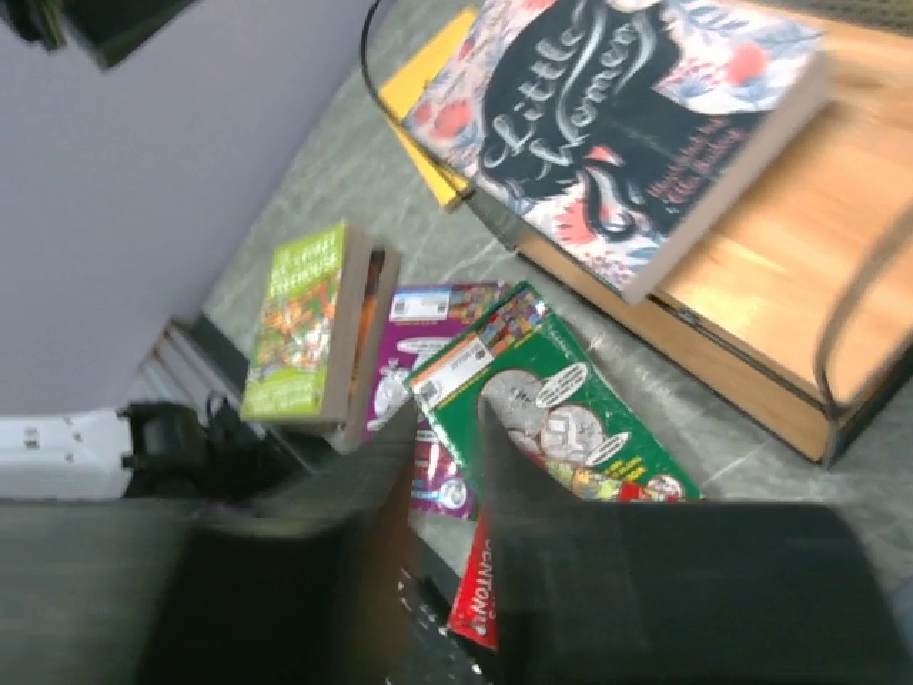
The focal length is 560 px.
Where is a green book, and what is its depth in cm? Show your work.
Position in the image: (303, 360)
Endpoints: (291, 425), (328, 230)
Size in pixels = √((328 - 291)² + (425 - 230)²) = 198 px
True size ≈ 20.4 cm
Depth = focal length · true size / size in pixels = 560 · 20.4 / 198 = 57.7 cm
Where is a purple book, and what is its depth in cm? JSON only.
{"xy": [430, 314], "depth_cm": 51.2}
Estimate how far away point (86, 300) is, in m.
0.678
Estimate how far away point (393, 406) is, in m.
0.503
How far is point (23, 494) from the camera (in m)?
0.431
